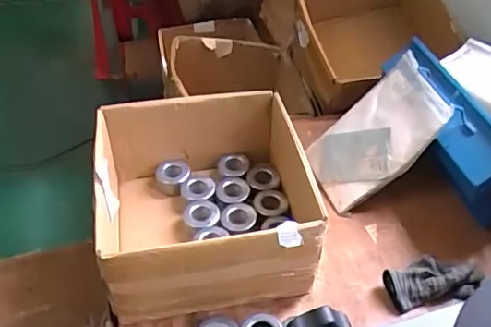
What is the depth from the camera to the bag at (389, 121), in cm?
97.0
